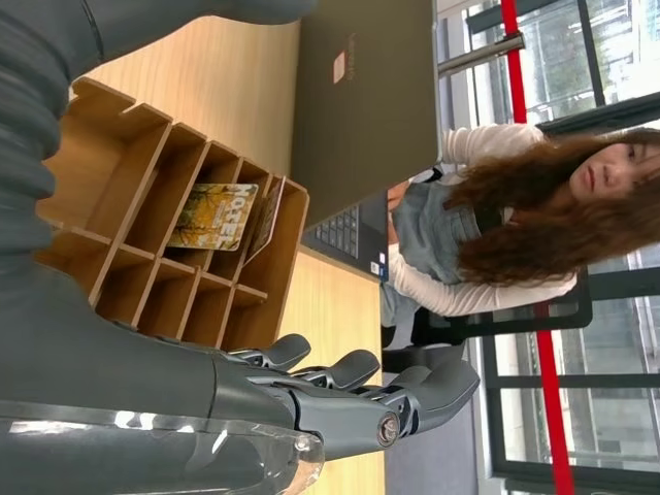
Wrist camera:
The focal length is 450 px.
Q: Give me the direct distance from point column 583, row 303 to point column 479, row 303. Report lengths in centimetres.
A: Estimated: 32 cm.
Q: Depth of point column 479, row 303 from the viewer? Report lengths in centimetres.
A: The depth is 104 cm.
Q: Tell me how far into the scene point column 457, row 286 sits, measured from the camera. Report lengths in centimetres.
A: Point column 457, row 286 sits about 104 cm away.
